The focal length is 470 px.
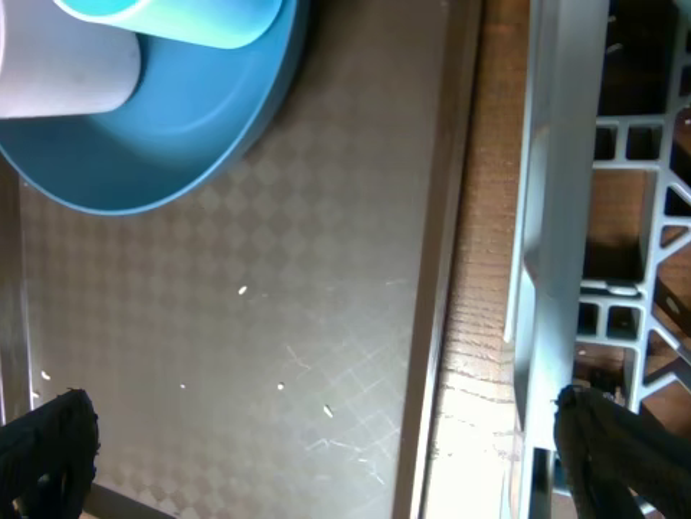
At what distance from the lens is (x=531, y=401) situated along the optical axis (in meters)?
0.116

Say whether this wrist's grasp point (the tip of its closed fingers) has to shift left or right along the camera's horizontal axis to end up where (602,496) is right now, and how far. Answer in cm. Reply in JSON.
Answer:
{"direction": "right", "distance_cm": 5.2}

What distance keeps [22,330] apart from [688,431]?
38.8 cm

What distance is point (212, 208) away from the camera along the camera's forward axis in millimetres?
251

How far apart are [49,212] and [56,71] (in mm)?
128

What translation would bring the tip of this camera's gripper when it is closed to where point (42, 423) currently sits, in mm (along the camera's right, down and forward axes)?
(-44, -7, -20)

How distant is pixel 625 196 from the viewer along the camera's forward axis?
0.188 meters

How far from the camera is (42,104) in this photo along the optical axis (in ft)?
0.677

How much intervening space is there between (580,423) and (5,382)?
371 millimetres

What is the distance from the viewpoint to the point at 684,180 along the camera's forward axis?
6.95 inches

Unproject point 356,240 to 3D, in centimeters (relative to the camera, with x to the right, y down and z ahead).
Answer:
(0.5, -0.9, 22.7)

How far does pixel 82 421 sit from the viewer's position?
87 millimetres

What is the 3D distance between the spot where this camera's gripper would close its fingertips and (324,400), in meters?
0.156

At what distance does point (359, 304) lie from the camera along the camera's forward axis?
231 mm

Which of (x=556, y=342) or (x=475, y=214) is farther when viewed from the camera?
(x=475, y=214)

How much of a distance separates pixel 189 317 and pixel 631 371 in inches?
8.56

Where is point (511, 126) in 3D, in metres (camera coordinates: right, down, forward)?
(0.068, -0.055, 0.197)

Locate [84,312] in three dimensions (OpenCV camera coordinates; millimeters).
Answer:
(-172, 35, 296)

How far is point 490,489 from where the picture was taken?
226 mm

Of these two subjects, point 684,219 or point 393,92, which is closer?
point 684,219

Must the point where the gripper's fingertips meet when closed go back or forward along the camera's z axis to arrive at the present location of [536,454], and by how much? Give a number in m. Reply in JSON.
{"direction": "forward", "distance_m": 0.025}

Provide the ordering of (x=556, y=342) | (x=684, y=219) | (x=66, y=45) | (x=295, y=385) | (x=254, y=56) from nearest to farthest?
(x=556, y=342) → (x=684, y=219) → (x=66, y=45) → (x=254, y=56) → (x=295, y=385)

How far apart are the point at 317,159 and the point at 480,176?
3.00 inches

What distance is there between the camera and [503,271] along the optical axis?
20.8 centimetres

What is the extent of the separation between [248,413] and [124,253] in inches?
4.80

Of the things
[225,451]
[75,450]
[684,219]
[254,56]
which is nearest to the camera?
[75,450]
